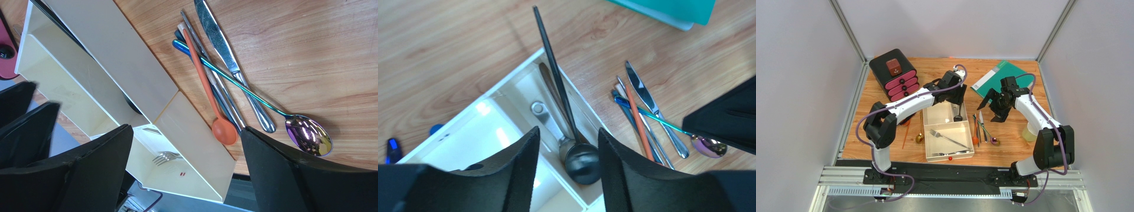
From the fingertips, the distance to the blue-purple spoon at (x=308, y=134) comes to 0.143 meters.
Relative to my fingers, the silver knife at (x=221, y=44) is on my right.
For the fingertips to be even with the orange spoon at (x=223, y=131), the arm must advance 0.064 meters.
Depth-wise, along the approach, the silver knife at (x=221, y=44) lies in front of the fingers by 0.092 meters.
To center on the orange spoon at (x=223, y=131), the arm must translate right.
